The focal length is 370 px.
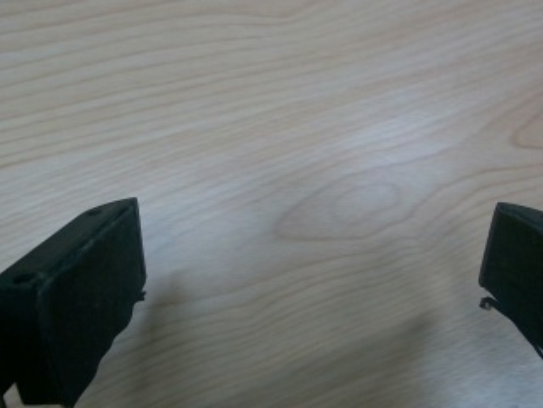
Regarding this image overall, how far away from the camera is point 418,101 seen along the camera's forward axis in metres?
0.144

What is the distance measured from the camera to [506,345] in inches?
4.08

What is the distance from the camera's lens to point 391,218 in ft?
0.394

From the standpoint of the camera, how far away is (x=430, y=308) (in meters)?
0.107

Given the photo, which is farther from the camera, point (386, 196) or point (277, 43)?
point (277, 43)

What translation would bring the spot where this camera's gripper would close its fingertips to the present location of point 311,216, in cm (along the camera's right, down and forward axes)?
(0.1, -0.3, 0.6)

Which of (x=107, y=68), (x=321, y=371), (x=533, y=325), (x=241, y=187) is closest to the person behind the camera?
(x=533, y=325)

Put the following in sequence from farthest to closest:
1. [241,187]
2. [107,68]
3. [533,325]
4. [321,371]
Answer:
[107,68] → [241,187] → [321,371] → [533,325]

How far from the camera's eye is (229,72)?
0.480ft

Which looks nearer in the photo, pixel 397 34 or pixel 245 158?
pixel 245 158

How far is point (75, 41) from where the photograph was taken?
150 millimetres

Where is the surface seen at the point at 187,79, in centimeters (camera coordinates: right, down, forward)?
(-3.3, -4.8, 14.4)

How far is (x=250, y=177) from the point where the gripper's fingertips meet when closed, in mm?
27

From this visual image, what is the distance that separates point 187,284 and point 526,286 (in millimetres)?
85

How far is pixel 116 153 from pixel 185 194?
2.9cm

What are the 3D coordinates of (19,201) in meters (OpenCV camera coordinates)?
(-0.079, -0.001, 0.117)

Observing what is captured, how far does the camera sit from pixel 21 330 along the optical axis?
2.35 inches

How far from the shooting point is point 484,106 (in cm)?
14.5

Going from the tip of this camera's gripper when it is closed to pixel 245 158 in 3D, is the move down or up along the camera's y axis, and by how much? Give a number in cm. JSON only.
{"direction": "up", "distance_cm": 2.3}

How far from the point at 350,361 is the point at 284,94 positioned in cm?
9.7

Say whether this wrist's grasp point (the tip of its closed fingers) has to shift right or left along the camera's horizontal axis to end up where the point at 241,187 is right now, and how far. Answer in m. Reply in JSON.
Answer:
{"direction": "left", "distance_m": 0.022}

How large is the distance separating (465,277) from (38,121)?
0.153 m

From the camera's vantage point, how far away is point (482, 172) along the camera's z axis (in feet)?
0.426

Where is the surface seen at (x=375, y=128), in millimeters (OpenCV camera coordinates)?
(39, -28, 137)

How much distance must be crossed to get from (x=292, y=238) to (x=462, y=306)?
0.054 meters

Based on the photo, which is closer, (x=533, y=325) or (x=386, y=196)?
(x=533, y=325)

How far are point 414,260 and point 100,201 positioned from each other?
0.331ft
